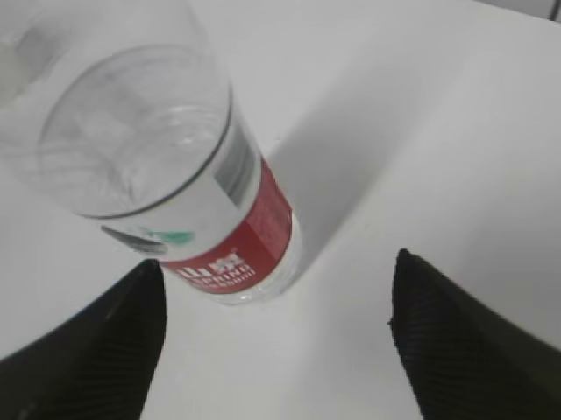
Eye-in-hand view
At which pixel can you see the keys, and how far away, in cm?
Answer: No keys in this image.
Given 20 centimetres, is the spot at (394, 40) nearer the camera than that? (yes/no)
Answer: No.
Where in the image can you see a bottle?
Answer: (166, 166)
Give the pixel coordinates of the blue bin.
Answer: Not in the image.
